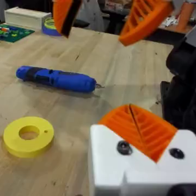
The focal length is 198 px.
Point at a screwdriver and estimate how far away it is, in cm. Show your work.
Position in the image: (55, 79)
Opposite edges: (16, 72), (97, 85)
Span in the image = sqrt((97 - 16)^2 + (85 - 72)^2) = 82 px
Real span ≈ 21.2 cm
Distance from the camera = focal length * real span / span in the image = 198 * 21.2 / 82 = 51.2 cm
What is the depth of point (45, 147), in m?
0.339
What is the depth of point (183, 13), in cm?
167.0
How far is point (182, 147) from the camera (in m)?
0.111
